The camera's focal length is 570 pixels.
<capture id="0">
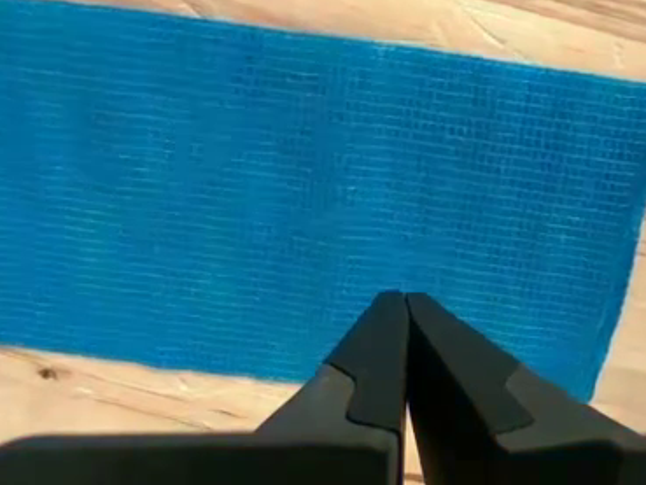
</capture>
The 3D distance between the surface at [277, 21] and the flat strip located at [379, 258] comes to 6.8 cm.
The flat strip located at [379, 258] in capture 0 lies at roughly 15.8 cm from the camera.
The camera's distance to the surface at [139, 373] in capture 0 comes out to 17.7 cm.
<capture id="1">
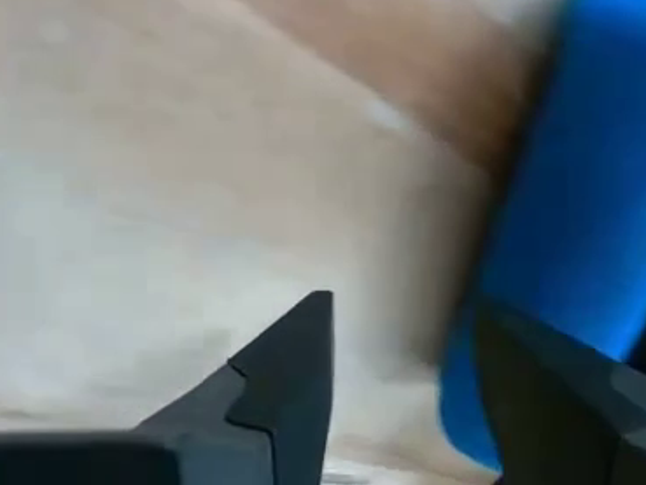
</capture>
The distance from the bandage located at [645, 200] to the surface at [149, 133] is 9.1 cm.
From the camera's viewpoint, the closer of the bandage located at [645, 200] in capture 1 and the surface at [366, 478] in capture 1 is the bandage located at [645, 200] in capture 1.
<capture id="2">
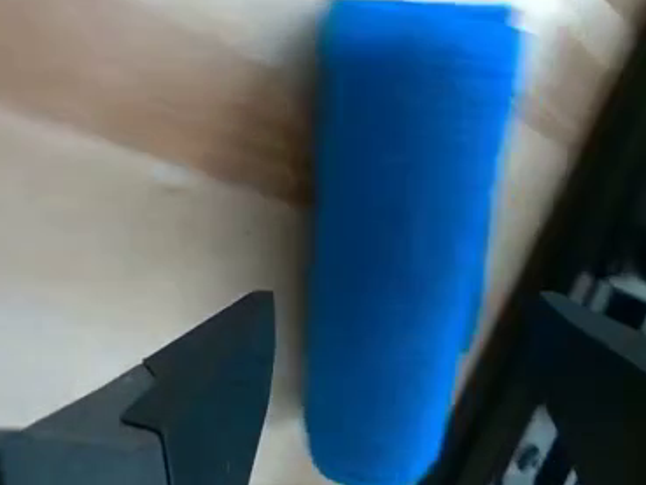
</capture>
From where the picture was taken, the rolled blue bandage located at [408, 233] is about 11.0 cm away.
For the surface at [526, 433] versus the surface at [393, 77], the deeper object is the surface at [526, 433].
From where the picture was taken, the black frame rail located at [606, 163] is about 17.1 cm away.
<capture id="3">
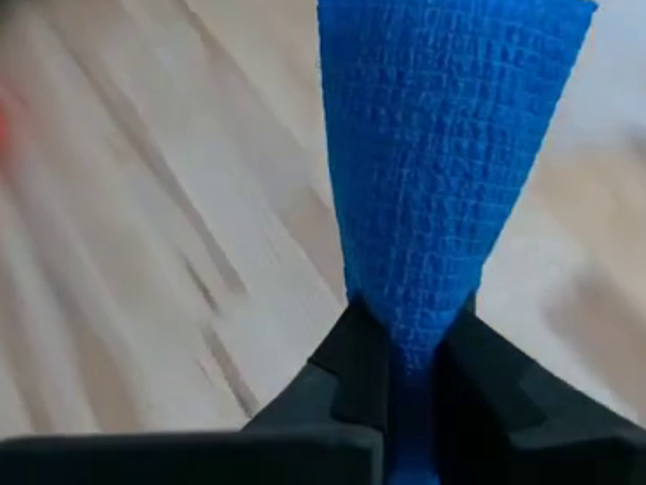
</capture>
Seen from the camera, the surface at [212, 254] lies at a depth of 39.6 cm.
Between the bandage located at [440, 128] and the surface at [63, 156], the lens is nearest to the bandage located at [440, 128].
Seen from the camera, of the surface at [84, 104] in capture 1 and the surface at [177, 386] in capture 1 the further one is the surface at [177, 386] in capture 1.
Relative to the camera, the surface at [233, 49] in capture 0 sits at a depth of 14.5 cm.
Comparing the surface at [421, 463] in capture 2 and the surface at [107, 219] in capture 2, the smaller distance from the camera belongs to the surface at [107, 219] in capture 2.
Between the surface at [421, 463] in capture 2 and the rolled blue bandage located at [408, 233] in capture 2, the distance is 6.1 cm.
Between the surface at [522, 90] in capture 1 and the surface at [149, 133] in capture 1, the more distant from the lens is the surface at [522, 90] in capture 1.
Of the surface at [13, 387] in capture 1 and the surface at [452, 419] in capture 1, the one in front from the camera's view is the surface at [13, 387] in capture 1.
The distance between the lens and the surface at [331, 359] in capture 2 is 12.8 cm.
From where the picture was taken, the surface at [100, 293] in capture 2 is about 11.8 cm away.
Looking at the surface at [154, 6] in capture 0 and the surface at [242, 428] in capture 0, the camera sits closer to the surface at [154, 6] in capture 0.
